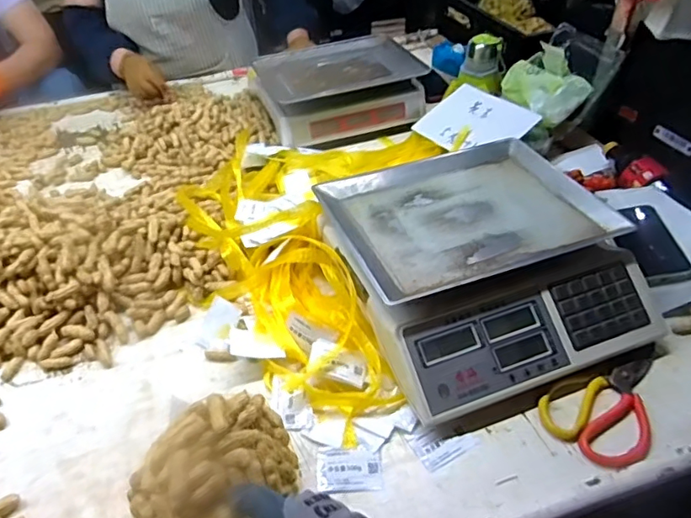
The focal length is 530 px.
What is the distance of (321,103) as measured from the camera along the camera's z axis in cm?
105.0

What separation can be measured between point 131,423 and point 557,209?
616 mm

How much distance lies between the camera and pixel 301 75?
1094 millimetres

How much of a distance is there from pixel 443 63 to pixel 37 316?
3.394ft

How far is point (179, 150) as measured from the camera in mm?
1024

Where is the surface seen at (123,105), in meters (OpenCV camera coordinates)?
(-0.517, -0.357, 1.203)

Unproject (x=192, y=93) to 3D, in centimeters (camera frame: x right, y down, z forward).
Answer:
(-36.1, -38.9, 122.7)

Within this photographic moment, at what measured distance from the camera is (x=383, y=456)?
594 millimetres

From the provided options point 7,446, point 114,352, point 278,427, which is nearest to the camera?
point 278,427

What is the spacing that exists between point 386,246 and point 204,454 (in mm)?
339

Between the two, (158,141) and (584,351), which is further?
(158,141)

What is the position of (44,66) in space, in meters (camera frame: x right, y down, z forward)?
(-0.731, -0.469, 1.241)

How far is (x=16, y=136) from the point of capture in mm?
1132

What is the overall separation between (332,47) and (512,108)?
0.436m

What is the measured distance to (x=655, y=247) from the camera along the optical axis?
75.5 cm

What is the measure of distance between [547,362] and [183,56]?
1.051 metres

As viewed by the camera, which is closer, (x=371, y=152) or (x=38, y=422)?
(x=38, y=422)

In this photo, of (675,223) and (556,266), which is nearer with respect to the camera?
(556,266)

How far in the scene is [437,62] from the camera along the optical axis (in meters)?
1.301

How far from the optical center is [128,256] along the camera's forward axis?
30.25 inches

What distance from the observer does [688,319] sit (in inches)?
28.03

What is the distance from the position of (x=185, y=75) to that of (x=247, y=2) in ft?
0.824

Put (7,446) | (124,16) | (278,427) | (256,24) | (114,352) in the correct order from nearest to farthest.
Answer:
(278,427), (7,446), (114,352), (124,16), (256,24)
